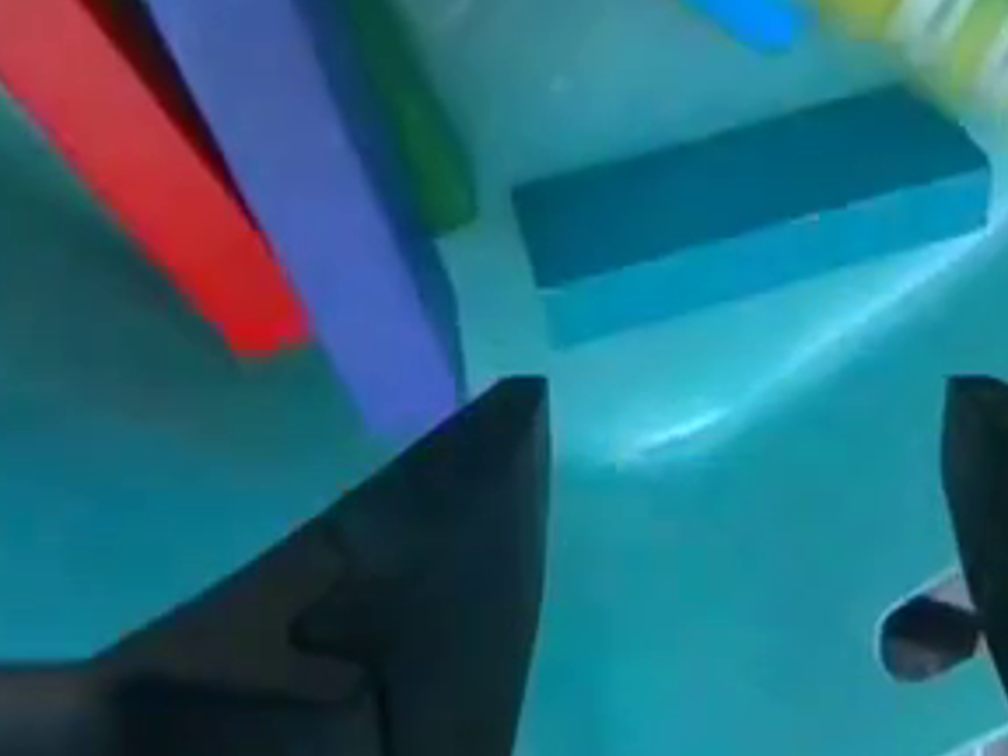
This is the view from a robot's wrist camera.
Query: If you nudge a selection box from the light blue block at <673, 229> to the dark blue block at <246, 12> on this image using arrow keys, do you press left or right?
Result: Left
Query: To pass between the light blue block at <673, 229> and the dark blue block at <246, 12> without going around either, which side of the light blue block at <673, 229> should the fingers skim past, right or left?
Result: Left
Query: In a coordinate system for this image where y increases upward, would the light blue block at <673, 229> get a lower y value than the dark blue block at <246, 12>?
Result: Yes
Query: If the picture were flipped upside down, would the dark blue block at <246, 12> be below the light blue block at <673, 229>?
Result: Yes
